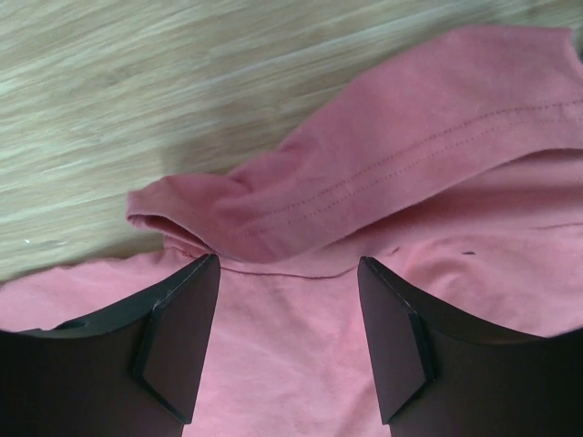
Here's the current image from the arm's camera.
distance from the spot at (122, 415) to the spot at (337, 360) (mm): 156
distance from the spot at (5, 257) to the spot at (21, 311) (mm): 45
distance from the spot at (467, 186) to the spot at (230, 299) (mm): 130
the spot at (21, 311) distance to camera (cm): 24.3
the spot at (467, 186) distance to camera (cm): 14.1
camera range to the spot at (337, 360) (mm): 208
